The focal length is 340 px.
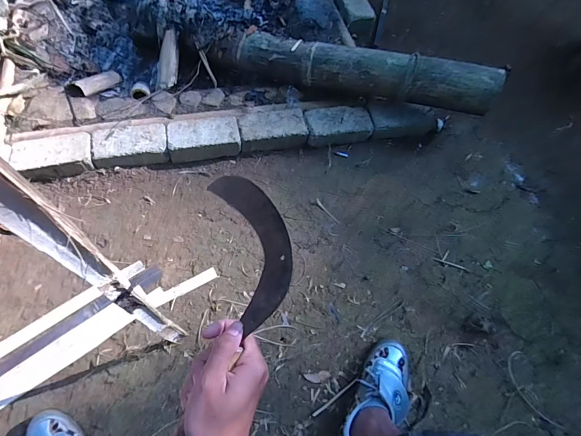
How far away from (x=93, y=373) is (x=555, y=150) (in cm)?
152.8

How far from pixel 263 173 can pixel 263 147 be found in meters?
0.087

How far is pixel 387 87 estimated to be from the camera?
1.008 metres

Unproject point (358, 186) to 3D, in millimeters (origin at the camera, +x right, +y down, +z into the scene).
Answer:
(198, -94, 1033)

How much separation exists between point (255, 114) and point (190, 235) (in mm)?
424

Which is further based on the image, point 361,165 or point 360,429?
point 361,165

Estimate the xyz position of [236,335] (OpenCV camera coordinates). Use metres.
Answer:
(-0.051, 0.109, 0.309)

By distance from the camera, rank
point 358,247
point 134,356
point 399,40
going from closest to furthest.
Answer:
point 134,356
point 358,247
point 399,40

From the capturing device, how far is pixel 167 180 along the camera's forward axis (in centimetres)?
95.4

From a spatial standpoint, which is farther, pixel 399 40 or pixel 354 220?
pixel 399 40

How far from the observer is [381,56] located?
99.6 cm

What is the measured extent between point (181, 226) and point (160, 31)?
0.701 m

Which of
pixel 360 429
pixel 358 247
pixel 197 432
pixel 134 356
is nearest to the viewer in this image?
pixel 197 432

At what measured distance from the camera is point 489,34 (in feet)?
4.690

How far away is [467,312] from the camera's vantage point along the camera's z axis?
881 mm

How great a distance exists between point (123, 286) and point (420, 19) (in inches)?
62.21

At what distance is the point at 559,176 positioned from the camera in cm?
119.4

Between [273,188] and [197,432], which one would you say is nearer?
[197,432]

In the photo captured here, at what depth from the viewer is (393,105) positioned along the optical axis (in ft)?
3.734

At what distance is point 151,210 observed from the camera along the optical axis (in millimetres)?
911

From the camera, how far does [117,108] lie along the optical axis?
3.231 ft

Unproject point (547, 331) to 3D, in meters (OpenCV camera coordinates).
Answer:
(0.610, 0.273, 0.876)

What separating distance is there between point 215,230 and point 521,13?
161.4cm
